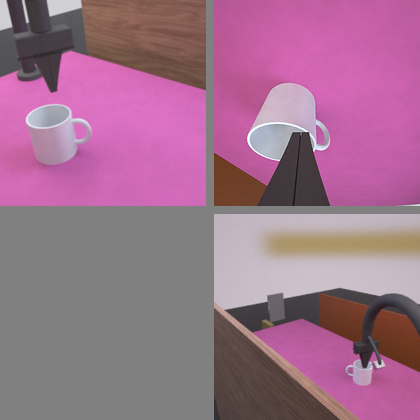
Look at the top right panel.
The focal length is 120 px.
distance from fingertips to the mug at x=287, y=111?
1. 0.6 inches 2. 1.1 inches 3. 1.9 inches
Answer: 3
